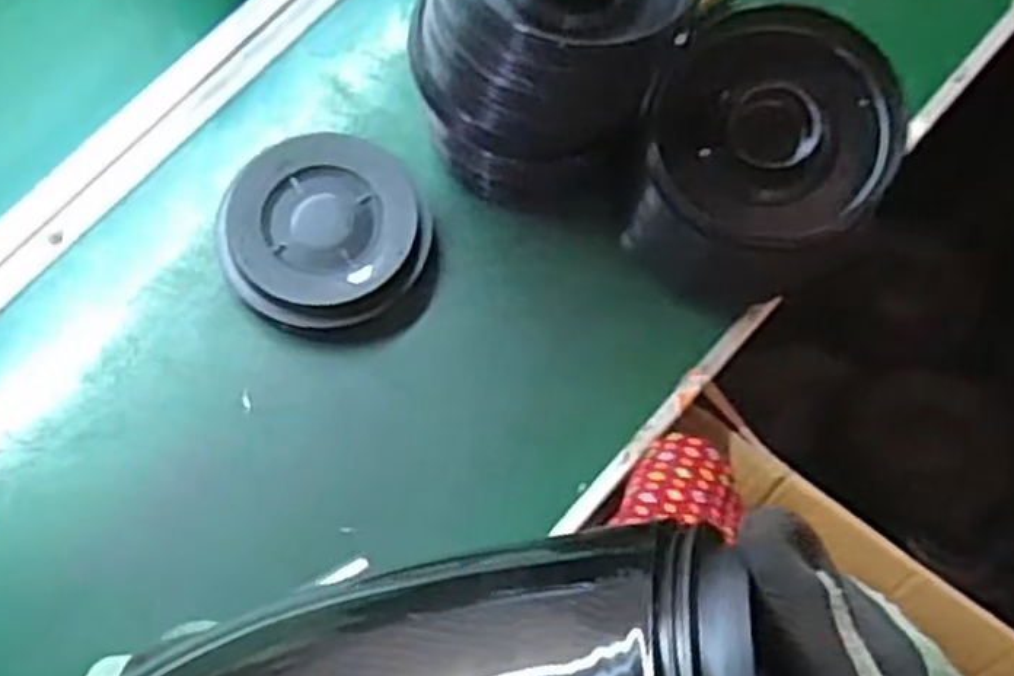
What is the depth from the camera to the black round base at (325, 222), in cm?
59.9
